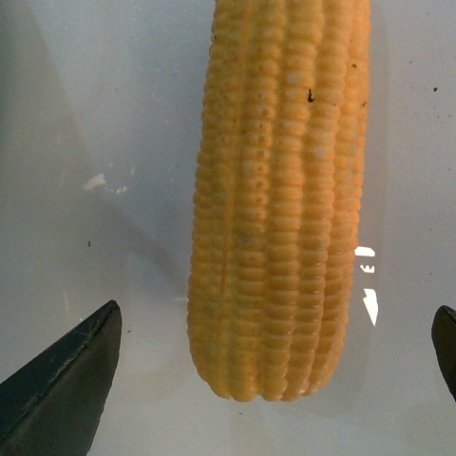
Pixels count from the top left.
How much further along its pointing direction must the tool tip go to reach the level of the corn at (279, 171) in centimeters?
1.4 cm
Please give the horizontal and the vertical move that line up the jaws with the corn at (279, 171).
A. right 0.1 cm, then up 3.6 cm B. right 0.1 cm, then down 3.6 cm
A.
